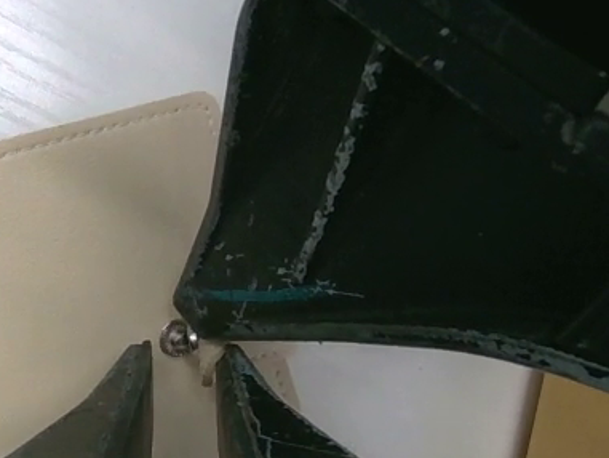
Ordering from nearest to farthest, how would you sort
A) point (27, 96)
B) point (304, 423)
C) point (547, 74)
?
point (547, 74) → point (304, 423) → point (27, 96)

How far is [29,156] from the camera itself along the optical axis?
0.15 m

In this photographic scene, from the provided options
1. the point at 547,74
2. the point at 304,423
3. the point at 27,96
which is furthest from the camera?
the point at 27,96

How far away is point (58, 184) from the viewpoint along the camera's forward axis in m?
0.15

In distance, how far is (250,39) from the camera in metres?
0.10

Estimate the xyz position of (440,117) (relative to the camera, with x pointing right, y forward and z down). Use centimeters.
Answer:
(1.8, 9.9, -1.5)

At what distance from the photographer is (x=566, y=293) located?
0.09m

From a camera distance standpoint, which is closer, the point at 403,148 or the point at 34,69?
the point at 403,148

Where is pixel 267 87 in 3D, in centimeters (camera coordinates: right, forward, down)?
(-0.6, 11.2, -2.2)

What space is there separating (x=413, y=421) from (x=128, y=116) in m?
0.12

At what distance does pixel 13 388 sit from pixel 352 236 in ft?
0.28

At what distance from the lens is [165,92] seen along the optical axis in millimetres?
171

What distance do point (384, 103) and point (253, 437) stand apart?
0.05 metres

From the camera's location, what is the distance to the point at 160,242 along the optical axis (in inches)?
6.37

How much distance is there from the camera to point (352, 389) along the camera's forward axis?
0.653 ft

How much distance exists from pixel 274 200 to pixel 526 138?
0.170ft

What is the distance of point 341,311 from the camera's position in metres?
0.12

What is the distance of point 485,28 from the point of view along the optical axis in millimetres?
79

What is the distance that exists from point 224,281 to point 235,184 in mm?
20

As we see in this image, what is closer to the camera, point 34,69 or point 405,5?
point 405,5

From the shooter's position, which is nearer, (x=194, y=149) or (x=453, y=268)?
(x=453, y=268)

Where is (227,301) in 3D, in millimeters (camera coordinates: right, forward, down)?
(-15, 135, 14)

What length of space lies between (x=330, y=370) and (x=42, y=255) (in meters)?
0.09
